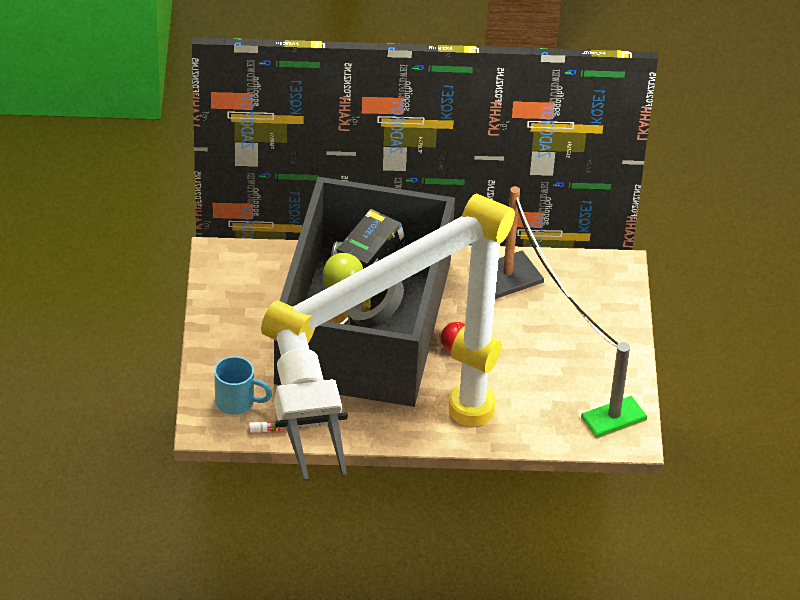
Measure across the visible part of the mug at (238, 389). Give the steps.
True span: about 10.0 cm
Opposite edges: (224, 358), (248, 408)
Span in pixels = sqrt((248 - 224)^2 + (408 - 358)^2) = 55 px
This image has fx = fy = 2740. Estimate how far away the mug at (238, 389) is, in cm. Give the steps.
Depth = focal length * true span / span in pixels = 2740 * 10.0 / 55 = 498.2 cm
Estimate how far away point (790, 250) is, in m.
6.34
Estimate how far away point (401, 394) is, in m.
4.92
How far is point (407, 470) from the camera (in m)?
5.82
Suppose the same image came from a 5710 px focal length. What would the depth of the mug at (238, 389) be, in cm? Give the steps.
Depth = focal length * true span / span in pixels = 5710 * 10.0 / 55 = 1038.2 cm
